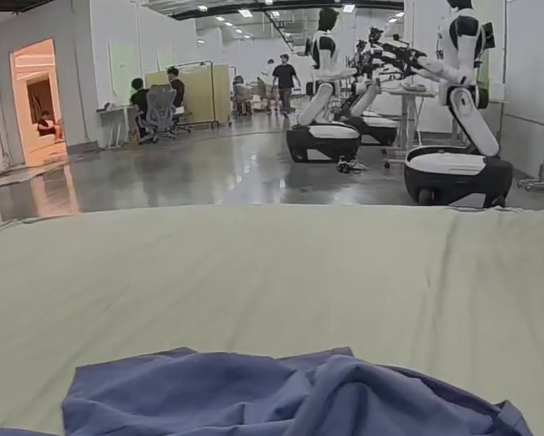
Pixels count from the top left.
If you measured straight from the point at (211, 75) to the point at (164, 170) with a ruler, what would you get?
372.5 centimeters

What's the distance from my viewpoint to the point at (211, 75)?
735.4 centimeters

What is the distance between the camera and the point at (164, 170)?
437.5 centimeters

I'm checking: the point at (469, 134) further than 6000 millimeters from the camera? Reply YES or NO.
NO

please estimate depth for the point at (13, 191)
465.6 centimeters

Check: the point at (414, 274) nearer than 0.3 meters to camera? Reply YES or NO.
NO

